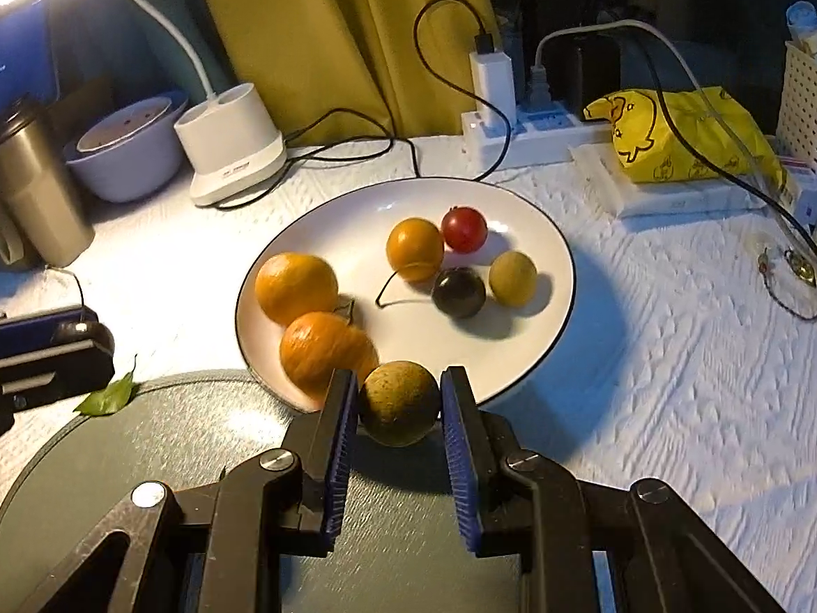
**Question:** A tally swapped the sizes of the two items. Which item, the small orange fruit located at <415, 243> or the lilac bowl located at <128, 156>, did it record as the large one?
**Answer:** The small orange fruit.

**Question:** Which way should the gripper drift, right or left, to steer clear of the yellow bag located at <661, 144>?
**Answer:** Left.

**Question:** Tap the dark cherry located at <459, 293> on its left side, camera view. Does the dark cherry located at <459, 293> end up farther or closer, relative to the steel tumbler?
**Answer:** Farther.

